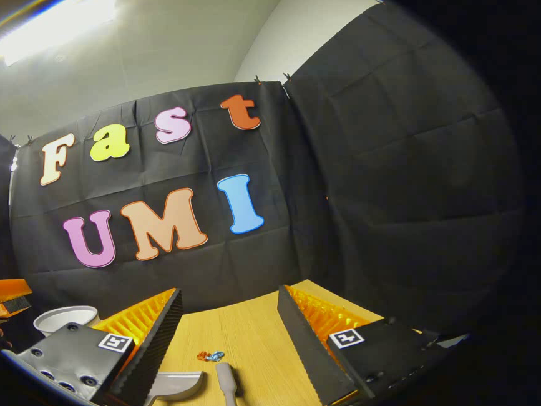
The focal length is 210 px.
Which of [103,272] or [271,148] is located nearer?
[103,272]

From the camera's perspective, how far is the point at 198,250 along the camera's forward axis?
877mm

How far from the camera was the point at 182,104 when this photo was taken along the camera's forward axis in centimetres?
96.3

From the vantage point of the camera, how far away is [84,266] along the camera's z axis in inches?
24.19

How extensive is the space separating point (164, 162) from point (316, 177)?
0.82 meters

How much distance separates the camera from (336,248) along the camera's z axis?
1156 mm

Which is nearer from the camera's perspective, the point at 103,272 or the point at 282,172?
the point at 103,272

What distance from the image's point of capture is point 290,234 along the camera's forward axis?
104.8 cm

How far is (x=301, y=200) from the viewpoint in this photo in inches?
43.18

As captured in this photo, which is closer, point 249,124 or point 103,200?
point 103,200

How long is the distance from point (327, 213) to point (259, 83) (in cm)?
104.5

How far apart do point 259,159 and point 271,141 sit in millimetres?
141

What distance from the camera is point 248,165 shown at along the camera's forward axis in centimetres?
105.0

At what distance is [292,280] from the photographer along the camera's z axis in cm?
104.1

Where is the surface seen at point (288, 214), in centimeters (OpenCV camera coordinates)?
(9.5, 6.4, 105.3)

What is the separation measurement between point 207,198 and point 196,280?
17.84 inches

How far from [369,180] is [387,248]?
0.37 m

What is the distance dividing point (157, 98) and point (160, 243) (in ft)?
2.97

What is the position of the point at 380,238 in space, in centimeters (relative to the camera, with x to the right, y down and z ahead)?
(55.1, 17.3, 88.6)

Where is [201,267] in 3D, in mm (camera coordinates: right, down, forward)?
(-311, 339, 867)

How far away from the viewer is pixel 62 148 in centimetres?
58.1
